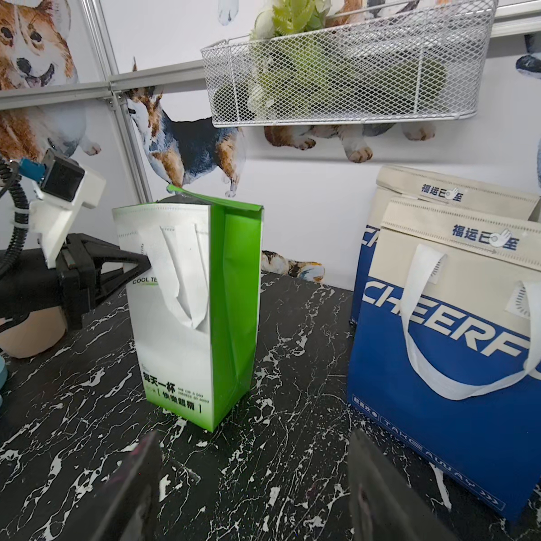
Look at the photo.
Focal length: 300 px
[request] Suppose the image were accidentally flipped top-to-bottom. On which side of centre would the bag located at column 513, row 295 then be, right or left?
[reply] right
[request] Turning the picture 90 degrees clockwise into portrait, which half would hold the bag located at column 513, row 295, the top or bottom?
[reply] bottom
